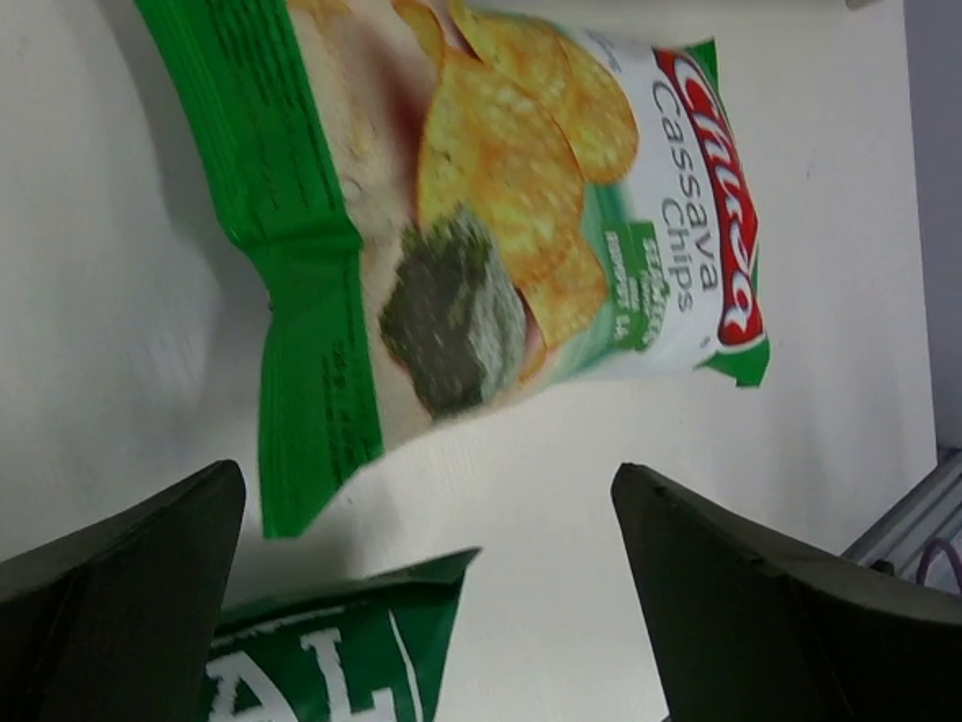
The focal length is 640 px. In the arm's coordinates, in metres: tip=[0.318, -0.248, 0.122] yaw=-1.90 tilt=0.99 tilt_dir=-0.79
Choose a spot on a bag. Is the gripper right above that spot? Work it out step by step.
Bag: pixel (483, 205)
Going straight down, the gripper lands at: (359, 464)
Gap right in the image ≈ 0.033 m
Gap up in the image ≈ 0.076 m
Image right, in the arm's axes = (cos(yaw), sin(yaw)) = (cos(-1.90), sin(-1.90)) = (-0.323, -0.946)
Image up, in the arm's axes = (-sin(yaw), cos(yaw)) = (0.946, -0.323)
Move = gap right × image right + gap up × image up = 0.033 × (-0.323, -0.946) + 0.076 × (0.946, -0.323) = (0.061, -0.056) m
Goal = tip + move = (0.318, -0.248) + (0.061, -0.056) = (0.379, -0.304) m
Length of the move = √(0.061² + (-0.056)²) = 0.083 m
Lined up (within 0.02 m)? 0.083 ≥ 0.02, so no
